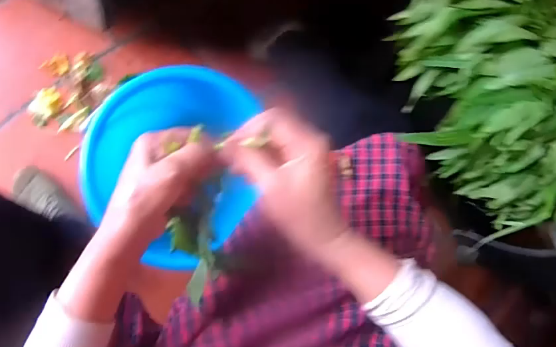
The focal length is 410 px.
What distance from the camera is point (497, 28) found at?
33.6 cm

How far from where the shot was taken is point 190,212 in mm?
375

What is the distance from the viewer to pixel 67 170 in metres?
0.720

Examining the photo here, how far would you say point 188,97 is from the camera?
1.904ft

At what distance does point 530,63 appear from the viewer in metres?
0.320

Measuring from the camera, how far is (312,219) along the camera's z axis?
309 millimetres

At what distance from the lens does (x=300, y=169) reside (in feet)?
1.014

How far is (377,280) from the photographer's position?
1.059ft

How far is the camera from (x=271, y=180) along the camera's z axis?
31.6 cm
